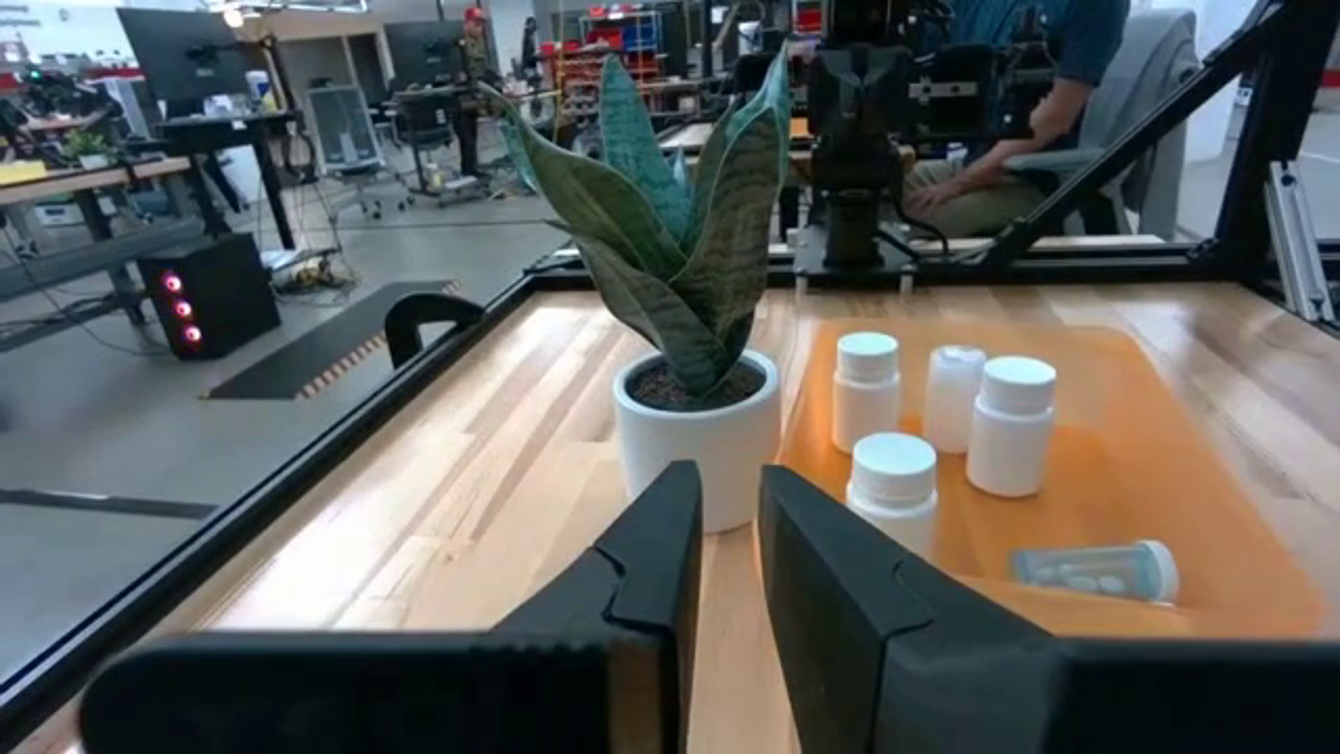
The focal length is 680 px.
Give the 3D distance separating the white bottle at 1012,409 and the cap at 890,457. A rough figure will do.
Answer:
0.10 m
